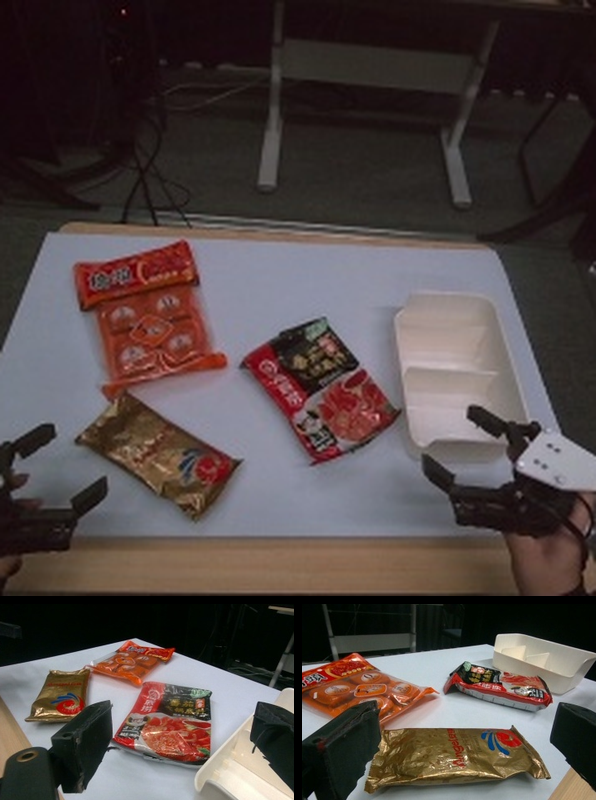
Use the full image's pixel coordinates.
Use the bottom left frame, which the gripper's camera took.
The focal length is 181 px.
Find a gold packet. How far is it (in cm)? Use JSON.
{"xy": [61, 699], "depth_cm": 33.2}
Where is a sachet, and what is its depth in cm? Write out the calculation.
Pixel: (170, 724)
Edge pixels: (126, 716), (211, 730)
Apparent size = sqrt((211 - 126)^2 + (730 - 716)^2) = 86 px
Actual size: about 13.8 cm
Distance = focal length * actual size / apparent size = 181 * 13.8 / 86 = 29.0 cm
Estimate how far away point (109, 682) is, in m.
0.448
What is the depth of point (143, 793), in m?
0.226
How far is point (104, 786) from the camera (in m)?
0.230
